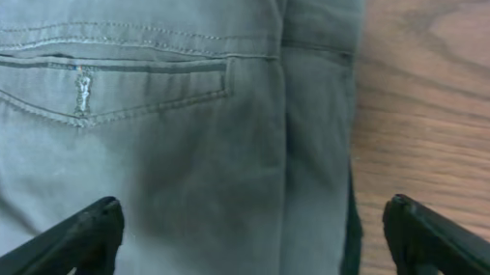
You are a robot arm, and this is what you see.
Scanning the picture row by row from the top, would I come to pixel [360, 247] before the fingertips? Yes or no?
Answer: no
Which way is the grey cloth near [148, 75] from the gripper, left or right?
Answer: left
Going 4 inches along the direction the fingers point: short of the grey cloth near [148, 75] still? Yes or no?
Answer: no
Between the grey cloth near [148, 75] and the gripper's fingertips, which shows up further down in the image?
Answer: the gripper's fingertips
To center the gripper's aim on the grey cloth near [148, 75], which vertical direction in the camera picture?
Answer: up
